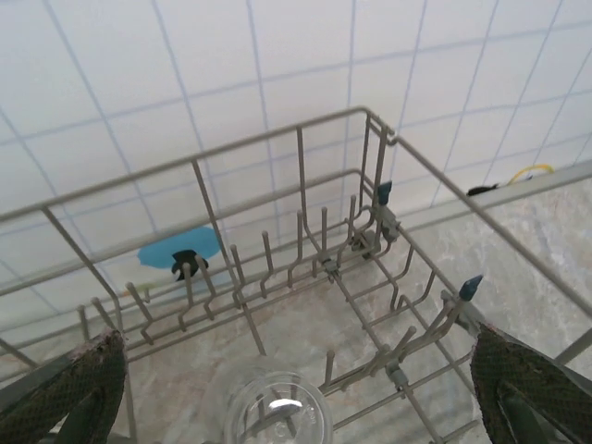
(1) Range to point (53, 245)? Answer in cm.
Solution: Its depth is about 34.1 cm.
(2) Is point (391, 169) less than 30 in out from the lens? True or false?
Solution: true
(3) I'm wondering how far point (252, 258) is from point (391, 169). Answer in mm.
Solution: 186 mm
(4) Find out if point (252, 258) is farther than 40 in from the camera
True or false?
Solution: false
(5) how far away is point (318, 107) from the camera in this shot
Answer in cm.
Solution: Point (318, 107) sits about 32.8 cm away.
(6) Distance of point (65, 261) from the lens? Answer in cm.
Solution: I'd estimate 35.7 cm.
